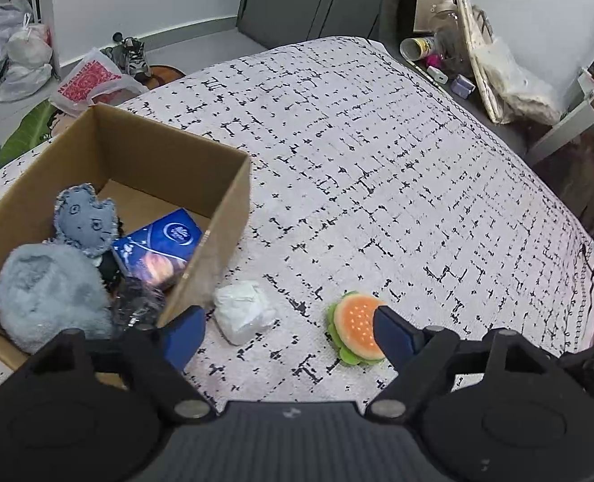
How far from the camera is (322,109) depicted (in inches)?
17.37

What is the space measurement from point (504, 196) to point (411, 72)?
31.1cm

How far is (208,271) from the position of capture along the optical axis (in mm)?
213

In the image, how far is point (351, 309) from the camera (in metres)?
0.26

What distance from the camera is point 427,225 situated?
1.207ft

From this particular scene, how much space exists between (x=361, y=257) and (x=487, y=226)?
0.698ft

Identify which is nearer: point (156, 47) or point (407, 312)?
point (407, 312)

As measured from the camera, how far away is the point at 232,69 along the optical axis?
0.44 m

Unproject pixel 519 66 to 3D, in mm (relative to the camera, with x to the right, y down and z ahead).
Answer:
(649, -497, 711)

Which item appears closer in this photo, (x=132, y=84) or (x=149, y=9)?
(x=132, y=84)

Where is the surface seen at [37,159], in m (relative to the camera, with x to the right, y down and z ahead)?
(-0.196, -0.060, 0.191)

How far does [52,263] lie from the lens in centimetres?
18.3

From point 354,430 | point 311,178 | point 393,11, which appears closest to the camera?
point 354,430

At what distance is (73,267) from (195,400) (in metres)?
0.18

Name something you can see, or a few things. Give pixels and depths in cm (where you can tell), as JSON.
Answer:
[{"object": "burger plush", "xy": [355, 327], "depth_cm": 25.3}, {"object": "blue tissue pack", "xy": [159, 242], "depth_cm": 24.9}, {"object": "denim plush", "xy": [83, 222], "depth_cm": 23.0}, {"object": "desk", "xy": [570, 128]}, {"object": "white soft wad", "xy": [245, 311], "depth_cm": 24.4}, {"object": "patterned bedspread", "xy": [384, 165], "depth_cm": 41.0}]

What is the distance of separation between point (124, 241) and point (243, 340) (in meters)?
0.12

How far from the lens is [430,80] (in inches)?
26.29

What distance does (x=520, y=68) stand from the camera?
689mm
